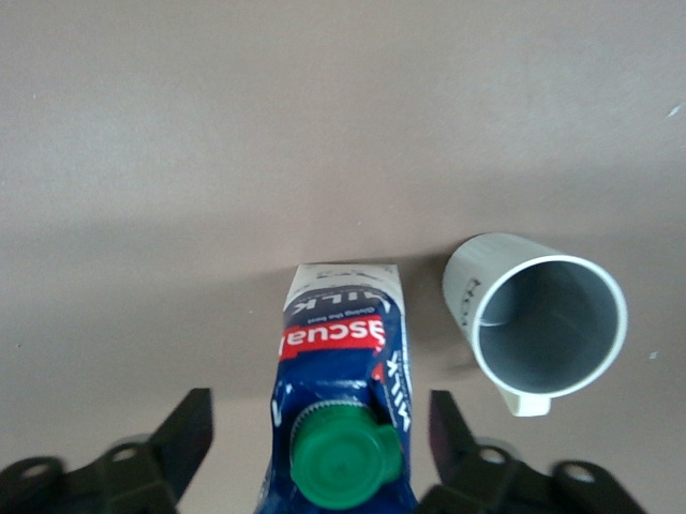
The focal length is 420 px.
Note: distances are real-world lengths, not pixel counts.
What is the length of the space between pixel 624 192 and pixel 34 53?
432mm

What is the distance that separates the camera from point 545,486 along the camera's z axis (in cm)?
10.2

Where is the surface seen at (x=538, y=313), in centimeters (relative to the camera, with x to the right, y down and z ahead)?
(13.9, 3.7, 29.8)

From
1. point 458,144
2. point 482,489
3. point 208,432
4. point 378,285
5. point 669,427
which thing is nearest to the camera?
point 482,489

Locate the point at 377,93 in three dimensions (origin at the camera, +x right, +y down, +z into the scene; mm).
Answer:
(22, -118, 290)

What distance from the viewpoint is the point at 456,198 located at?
0.304m

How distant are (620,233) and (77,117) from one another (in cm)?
40.7

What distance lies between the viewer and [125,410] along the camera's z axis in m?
0.350

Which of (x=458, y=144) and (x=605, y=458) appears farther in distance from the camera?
(x=605, y=458)

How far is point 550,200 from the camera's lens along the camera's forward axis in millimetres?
303

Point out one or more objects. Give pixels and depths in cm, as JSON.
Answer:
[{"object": "green cap", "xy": [345, 463], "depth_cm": 12.6}, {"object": "milk carton", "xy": [340, 401], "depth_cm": 13.4}]

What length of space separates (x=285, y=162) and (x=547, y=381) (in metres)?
0.223

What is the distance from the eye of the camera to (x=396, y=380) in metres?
0.146

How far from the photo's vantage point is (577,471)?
98 millimetres

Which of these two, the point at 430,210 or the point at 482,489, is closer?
the point at 482,489

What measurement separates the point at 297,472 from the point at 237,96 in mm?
254

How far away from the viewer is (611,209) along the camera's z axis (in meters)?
0.303

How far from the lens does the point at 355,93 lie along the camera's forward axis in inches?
11.42
